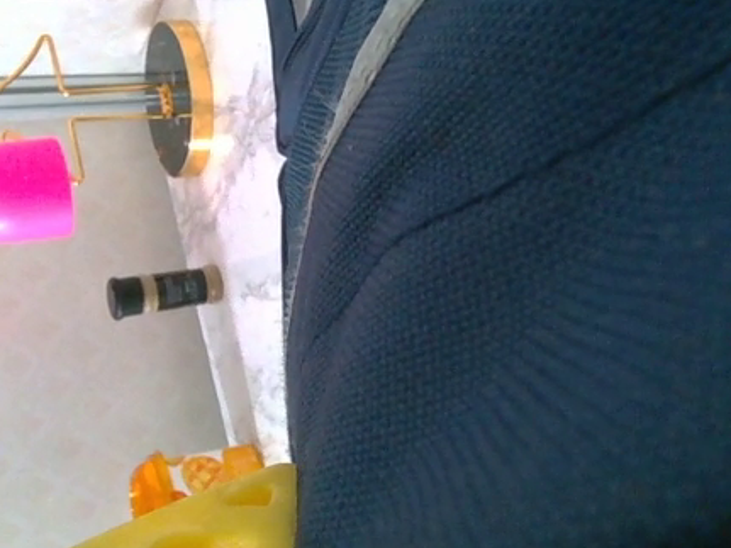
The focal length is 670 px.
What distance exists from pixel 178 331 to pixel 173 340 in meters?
0.012

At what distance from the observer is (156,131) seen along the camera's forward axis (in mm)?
687

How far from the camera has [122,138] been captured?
0.808 meters

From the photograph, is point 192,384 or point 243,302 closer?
point 243,302

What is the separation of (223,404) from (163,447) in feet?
0.322

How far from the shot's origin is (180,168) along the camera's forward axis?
2.114 feet

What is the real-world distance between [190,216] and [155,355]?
179 mm

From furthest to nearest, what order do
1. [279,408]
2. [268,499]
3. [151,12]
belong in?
[151,12]
[279,408]
[268,499]

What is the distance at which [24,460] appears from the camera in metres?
0.677

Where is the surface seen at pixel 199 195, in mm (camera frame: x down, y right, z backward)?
(-80, -171, -671)

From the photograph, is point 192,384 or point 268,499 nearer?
point 268,499

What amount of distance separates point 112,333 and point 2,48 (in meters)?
0.333

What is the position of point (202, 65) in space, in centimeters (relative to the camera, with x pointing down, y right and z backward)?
(-19.0, -14.8, -59.1)

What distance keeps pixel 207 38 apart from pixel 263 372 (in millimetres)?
304

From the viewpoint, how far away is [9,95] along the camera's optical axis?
2.408ft

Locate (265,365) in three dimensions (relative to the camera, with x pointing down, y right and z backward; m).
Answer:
(0.081, -0.089, -0.593)

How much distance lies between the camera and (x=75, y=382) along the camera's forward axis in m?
0.719

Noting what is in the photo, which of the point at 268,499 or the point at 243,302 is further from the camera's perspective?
the point at 243,302

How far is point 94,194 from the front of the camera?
77.5cm

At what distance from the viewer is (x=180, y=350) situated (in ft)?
2.565

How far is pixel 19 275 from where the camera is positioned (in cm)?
71.6

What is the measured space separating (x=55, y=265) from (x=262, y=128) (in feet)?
1.192

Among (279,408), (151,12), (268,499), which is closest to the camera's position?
(268,499)
